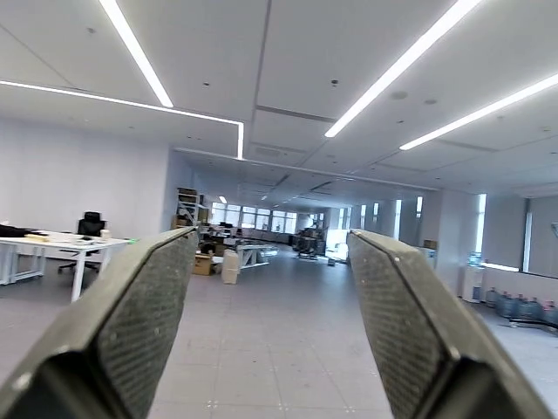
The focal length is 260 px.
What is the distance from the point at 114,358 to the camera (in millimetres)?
54

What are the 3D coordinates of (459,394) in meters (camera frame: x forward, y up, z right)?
(0.049, -0.032, 0.034)

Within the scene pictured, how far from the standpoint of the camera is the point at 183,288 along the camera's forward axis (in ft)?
0.289

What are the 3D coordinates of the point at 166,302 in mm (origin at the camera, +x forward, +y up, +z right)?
(74, -22, -32)

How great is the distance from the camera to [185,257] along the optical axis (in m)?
0.088

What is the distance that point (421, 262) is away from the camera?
0.066 m

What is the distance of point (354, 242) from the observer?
92 millimetres

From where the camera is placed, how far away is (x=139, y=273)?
63mm

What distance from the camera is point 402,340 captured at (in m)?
0.061

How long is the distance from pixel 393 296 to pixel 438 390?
2.0cm

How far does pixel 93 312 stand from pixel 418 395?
0.069m

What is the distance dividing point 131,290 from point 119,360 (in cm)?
1.4

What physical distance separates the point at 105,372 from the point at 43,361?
0.036 ft

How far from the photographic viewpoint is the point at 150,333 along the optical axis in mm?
66

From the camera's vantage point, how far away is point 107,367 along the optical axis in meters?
0.052

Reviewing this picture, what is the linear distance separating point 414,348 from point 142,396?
0.208 ft

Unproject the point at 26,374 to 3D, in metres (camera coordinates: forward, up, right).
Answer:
(0.042, -0.025, -0.041)
